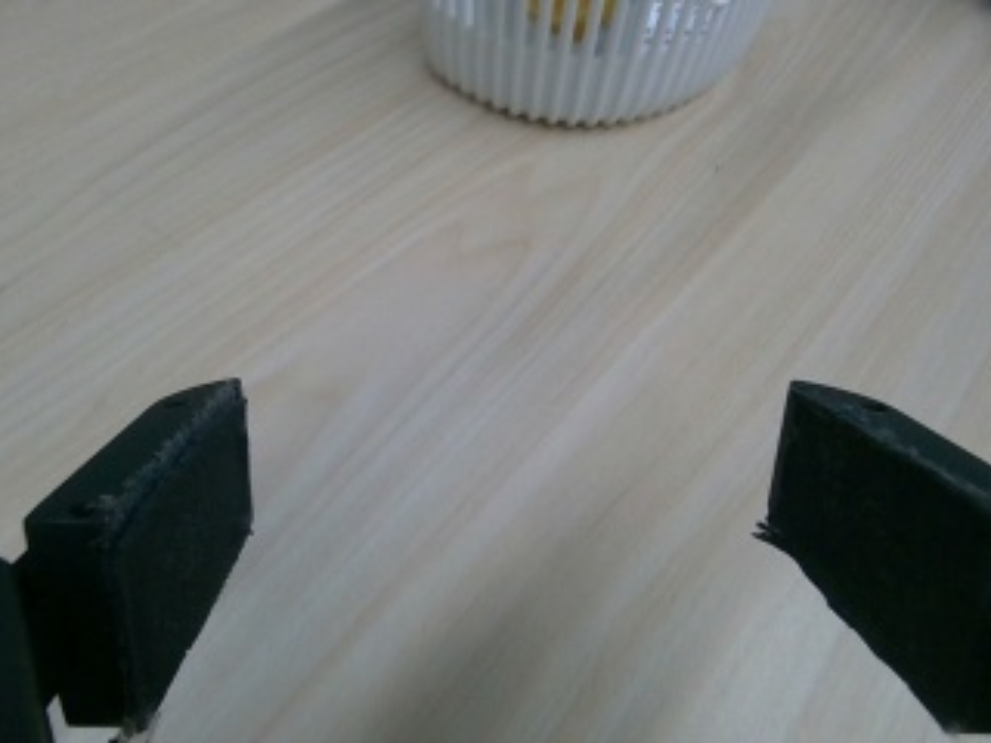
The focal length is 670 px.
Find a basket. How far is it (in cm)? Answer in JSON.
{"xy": [593, 60], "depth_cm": 22.4}
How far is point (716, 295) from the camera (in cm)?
21.0
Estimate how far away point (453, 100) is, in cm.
26.1
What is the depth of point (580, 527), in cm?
16.9
